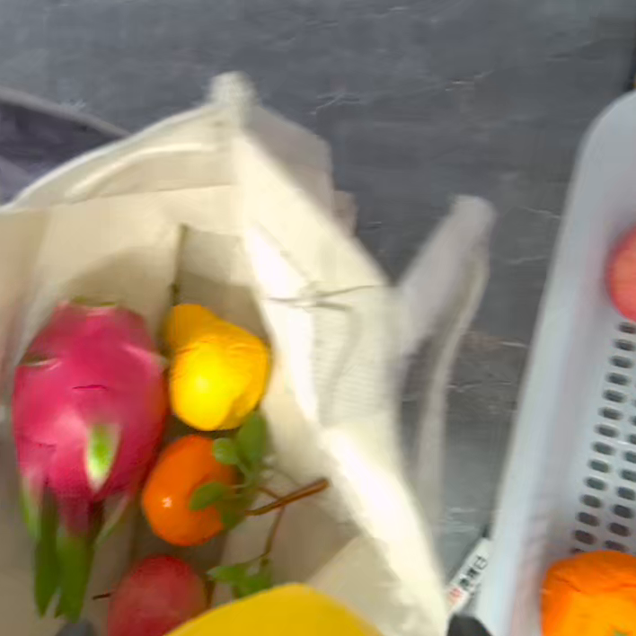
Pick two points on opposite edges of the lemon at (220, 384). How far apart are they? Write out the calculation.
True size ≈ 6.5 cm
Endpoints: (214, 316), (224, 428)
Apparent size = sqrt((224 - 214)^2 + (428 - 316)^2) = 112 px
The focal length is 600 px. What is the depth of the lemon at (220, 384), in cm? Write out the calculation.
Distance = focal length * true size / apparent size = 600 * 6.5 / 112 = 34.8 cm
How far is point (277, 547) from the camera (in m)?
0.344
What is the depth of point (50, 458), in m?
0.320
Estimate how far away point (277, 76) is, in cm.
45.3
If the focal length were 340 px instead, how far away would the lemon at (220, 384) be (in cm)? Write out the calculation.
Distance = focal length * true size / apparent size = 340 * 6.5 / 112 = 19.7 cm
